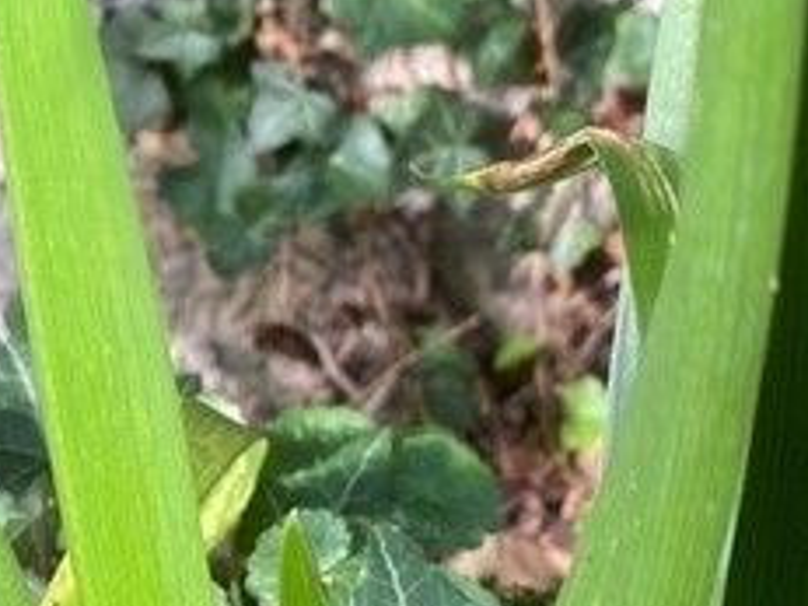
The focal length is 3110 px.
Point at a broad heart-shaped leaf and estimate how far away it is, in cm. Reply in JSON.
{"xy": [383, 478], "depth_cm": 96.2}
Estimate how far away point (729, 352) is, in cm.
52.7
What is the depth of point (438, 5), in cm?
129.8
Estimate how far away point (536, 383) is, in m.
1.40
